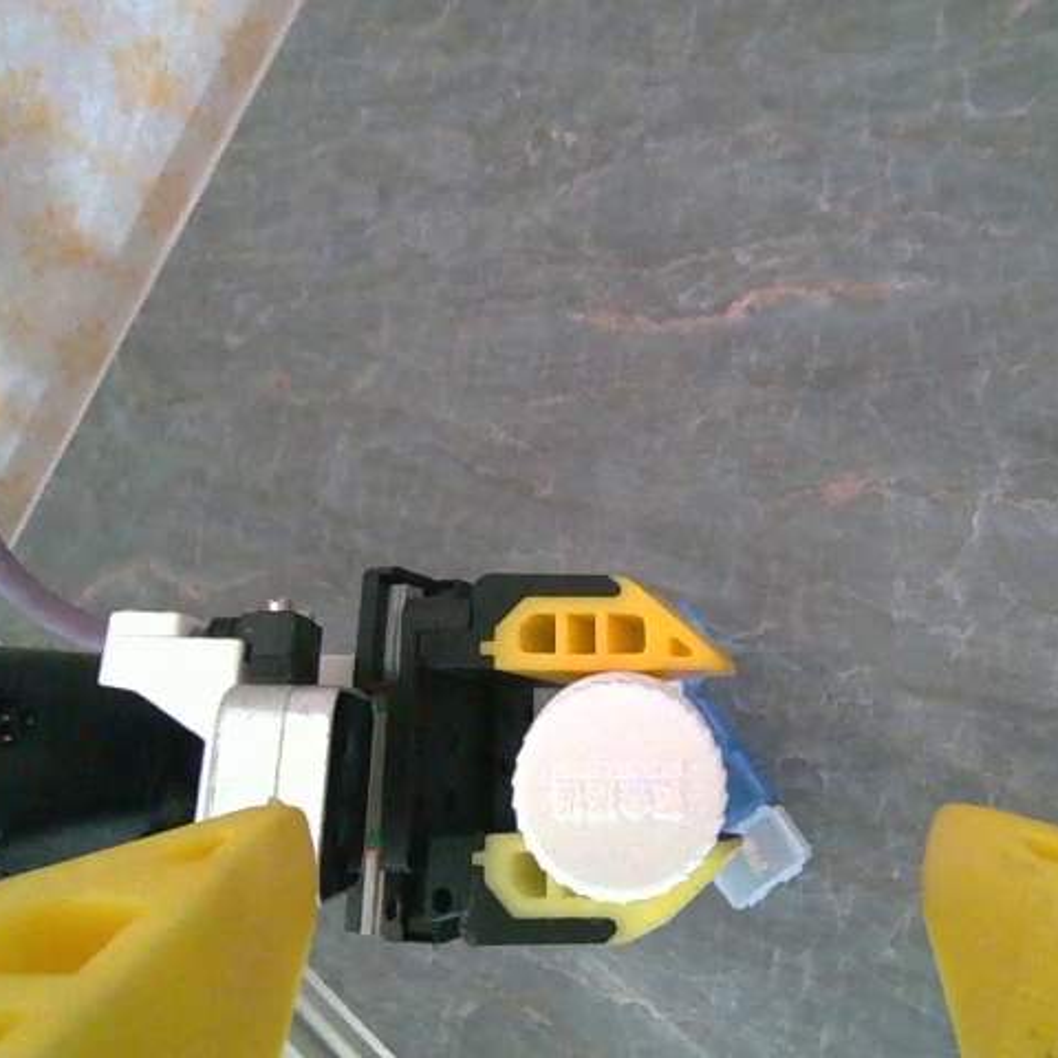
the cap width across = 0.04 m
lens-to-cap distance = 0.16 m
